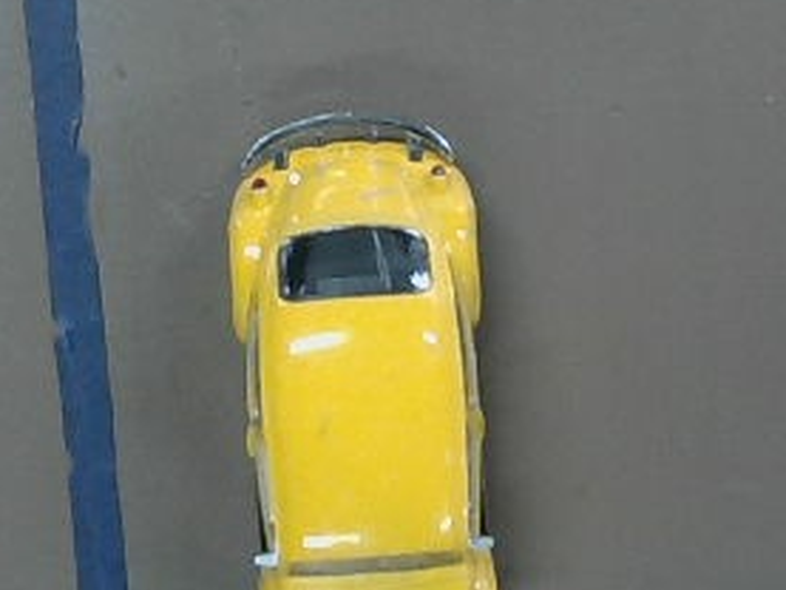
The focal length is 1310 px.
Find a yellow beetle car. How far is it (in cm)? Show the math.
Pixel: (353, 214)
Opposite edges: (248, 442), (483, 425)
Size in pixels = sqrt((483 - 248)^2 + (442 - 425)^2) = 236 px
Actual size ≈ 4.4 cm
Distance = focal length * actual size / size in pixels = 1310 * 4.4 / 236 = 24.4 cm
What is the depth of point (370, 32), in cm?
26.7
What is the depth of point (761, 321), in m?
0.274
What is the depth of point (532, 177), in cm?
27.1
